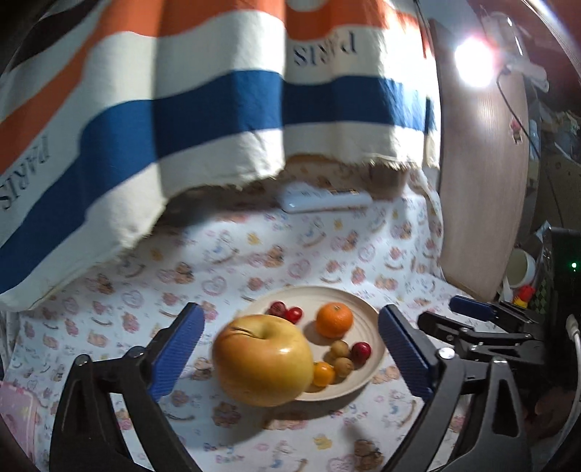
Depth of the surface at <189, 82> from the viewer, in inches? 6.6 inches
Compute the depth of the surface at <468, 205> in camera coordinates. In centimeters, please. 33.0 centimeters
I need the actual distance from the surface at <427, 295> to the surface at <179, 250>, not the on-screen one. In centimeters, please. 44.7 centimeters
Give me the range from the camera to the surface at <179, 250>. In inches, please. 10.3 inches
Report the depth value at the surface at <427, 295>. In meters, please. 0.381 meters
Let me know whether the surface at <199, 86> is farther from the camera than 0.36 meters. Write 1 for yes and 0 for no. 0
